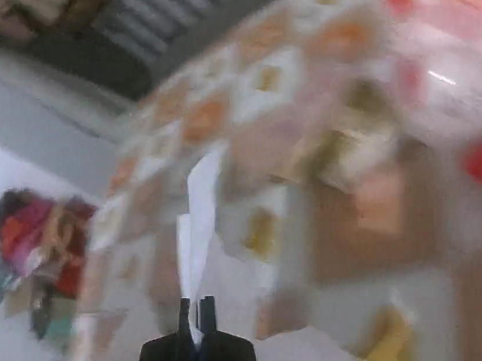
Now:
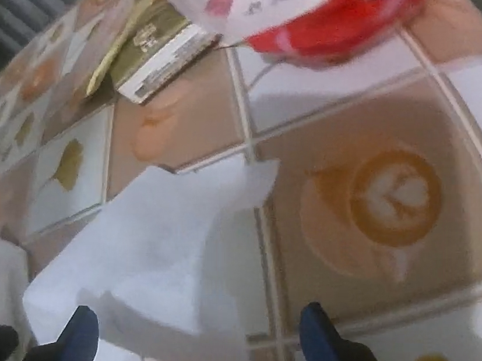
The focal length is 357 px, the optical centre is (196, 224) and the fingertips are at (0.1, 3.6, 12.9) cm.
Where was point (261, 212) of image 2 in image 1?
[458, 326]
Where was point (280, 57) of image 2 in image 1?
[475, 171]
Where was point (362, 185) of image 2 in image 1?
out of view
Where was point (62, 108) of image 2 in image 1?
[247, 170]
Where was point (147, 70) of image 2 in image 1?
[352, 161]
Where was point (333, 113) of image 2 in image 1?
out of view
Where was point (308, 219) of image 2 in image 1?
out of view
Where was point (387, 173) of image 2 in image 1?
out of view
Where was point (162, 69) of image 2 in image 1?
[364, 161]
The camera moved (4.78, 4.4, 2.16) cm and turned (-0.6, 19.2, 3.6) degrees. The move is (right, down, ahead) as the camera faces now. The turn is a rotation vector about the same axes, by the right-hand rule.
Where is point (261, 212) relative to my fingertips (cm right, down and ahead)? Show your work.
Match in image 1: (458, 326)
Lens distortion: too large to triangulate
Estimated depth: about 13.2 cm
Right of the camera = (x - centre x) * depth / focal length = (261 - 196) * 13.2 / 357 = 2.4 cm
Down from the camera = (y - centre y) * depth / focal length = (212 - 224) * 13.2 / 357 = -0.4 cm
Offset = (right, down, depth) - fingertips = (2.4, -0.4, 13.2) - (0.1, 3.6, 12.9) = (2.3, -4.0, 0.3) cm
Is that point where the fingertips would close? no
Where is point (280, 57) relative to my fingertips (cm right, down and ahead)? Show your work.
Match in image 1: (475, 171)
Lens distortion: noticeable, but triangulation still works here
Corrected for the turn = (475, 171) rotated by (0.6, -19.2, -3.6) degrees = (315, 165)
Shift in y = 165 - 57 = 108 px
Pixels from centre = 165 - 224 = -59 px
Depth = (focal length * move down - pixels from centre * move ahead) / shift = (357 * 4.4 - (-59) * 2.16) / 108 = (1570.8 - (-127.44)) / 108 = 1698.24 / 108 = 15.7 cm
Right of the camera: about 4.1 cm
Down from the camera: about -8.1 cm
Offset = (right, down, depth) - fingertips = (4.1, -8.1, 15.7) - (0.1, 3.6, 12.9) = (4.0, -11.7, 2.8) cm
Is that point where the fingertips would close? no
